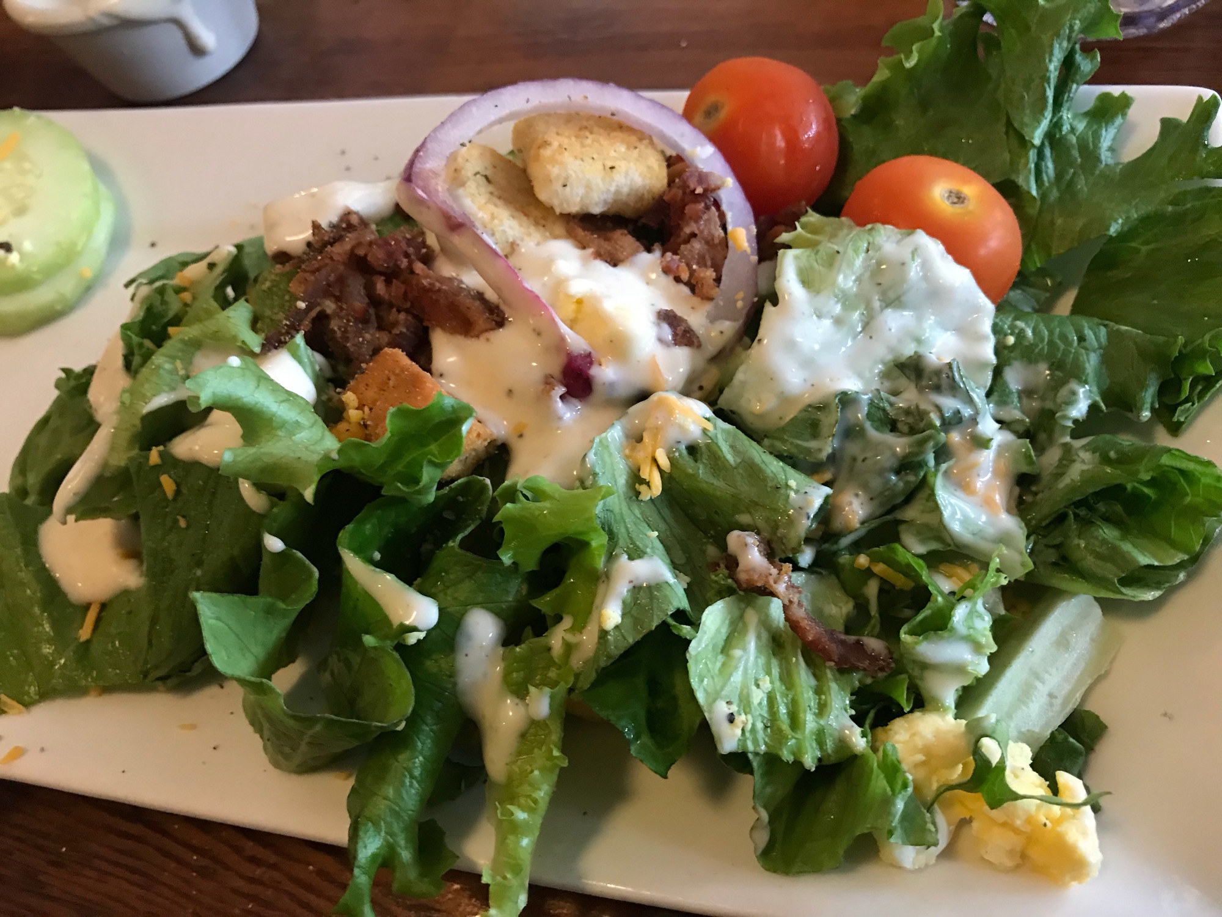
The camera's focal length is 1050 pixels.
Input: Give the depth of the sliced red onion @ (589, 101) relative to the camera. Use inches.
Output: 7.3 in
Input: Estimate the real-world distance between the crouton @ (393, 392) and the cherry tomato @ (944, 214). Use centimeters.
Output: 9.4 cm
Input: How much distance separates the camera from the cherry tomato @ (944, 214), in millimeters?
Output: 173 mm
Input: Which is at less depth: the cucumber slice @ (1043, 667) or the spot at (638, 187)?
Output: The cucumber slice @ (1043, 667)
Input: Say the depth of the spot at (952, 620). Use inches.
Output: 5.8 in
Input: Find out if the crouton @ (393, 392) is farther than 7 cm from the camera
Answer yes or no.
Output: Yes
